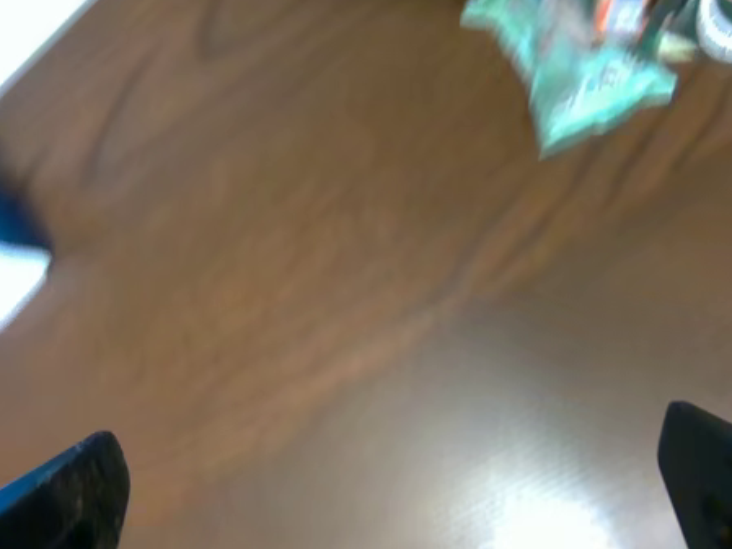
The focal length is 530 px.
(1) How far is the surface at [659, 313] from me, looking through this camera? Tell me briefly.
Solution: The distance between the lens and the surface at [659, 313] is 320 mm.
(2) What's the z-distance of the surface at [348, 93] from the camera? Tell me briefly.
Solution: In this image, the depth of the surface at [348, 93] is roughly 361 mm.
(3) What is the true 3D distance from the surface at [369, 289] to the surface at [659, 313]? Tell me briefly.
Solution: Taking depth into account, the surface at [369, 289] and the surface at [659, 313] are 184 mm apart.
(4) How far back from the lens is the surface at [36, 463]? Tell me briefly.
Solution: The depth of the surface at [36, 463] is 446 mm.
